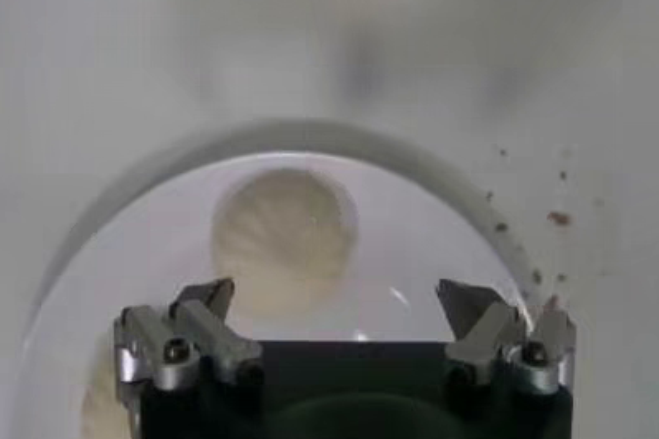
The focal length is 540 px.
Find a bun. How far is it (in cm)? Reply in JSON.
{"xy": [284, 228], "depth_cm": 33.1}
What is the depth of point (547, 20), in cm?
36.3
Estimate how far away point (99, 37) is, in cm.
33.9
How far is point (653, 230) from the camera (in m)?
0.36
